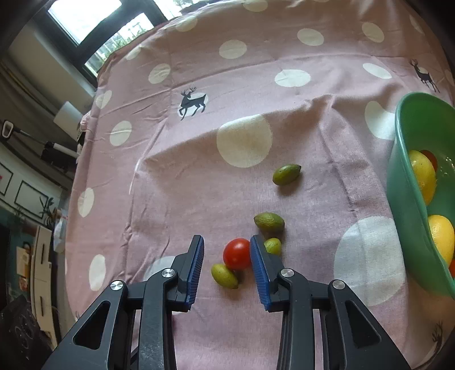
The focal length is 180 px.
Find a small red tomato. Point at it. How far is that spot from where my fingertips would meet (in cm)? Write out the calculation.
Where the fingertips would meet: pixel (227, 243), depth: about 12.9 cm
Small red tomato: pixel (236, 253), depth: about 14.1 cm
Ahead = object depth - fingertip depth = 14.1 - 12.9 = 1.2 cm
Right of the fingertips: about 0.7 cm
Down from the fingertips: about 1.3 cm
Straight-line distance = sqrt(ahead^2 + right^2 + down^2) = sqrt(1.2^2 + 0.7^2 + 1.3^2) = 1.9 cm
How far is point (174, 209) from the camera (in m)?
0.212
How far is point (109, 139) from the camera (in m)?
0.351
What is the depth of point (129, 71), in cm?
37.2
